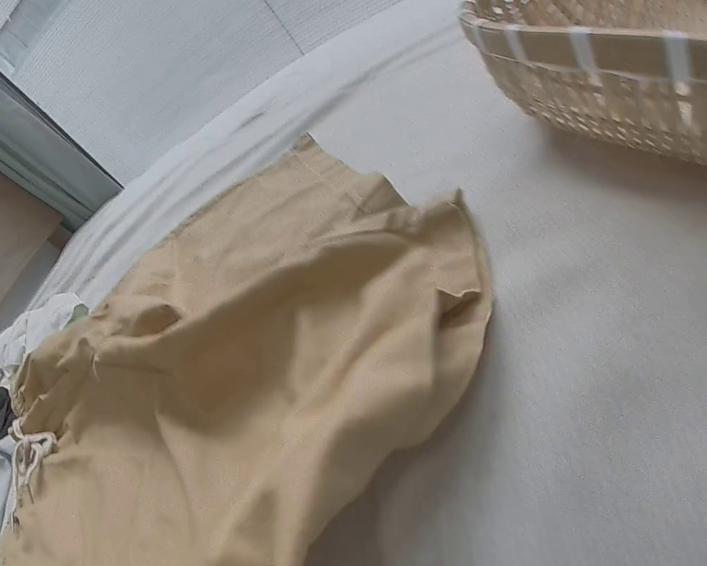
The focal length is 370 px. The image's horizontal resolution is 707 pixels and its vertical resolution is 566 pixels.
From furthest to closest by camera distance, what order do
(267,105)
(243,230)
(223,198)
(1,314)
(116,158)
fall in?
(116,158) > (1,314) > (267,105) > (223,198) > (243,230)

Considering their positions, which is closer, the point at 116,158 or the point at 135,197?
the point at 135,197

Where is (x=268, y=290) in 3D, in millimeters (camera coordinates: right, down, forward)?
(-42, 3, 180)

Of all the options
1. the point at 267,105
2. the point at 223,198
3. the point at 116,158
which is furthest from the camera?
the point at 116,158

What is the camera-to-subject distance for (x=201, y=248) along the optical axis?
347 mm

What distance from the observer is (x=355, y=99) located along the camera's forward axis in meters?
0.421

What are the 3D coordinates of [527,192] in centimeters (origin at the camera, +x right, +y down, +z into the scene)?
(8.8, -4.8, 18.6)

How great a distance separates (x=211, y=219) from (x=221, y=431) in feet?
0.910

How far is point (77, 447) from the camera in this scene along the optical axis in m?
0.235

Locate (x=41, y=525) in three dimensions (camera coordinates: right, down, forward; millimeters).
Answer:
(-242, 178, 179)

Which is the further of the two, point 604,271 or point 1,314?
point 1,314

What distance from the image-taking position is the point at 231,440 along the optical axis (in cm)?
16.3

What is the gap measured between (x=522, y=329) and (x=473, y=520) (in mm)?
71

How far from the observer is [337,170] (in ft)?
1.026

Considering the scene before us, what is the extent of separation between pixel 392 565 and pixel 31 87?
1616 millimetres

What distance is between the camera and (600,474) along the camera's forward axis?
0.297ft

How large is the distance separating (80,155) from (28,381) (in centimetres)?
114.9

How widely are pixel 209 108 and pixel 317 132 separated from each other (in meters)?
0.927

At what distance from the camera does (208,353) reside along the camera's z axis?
0.580 ft

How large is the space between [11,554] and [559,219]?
463 millimetres

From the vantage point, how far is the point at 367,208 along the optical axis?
0.688 ft

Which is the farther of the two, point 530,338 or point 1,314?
point 1,314

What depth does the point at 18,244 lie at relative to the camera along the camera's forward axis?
0.940m
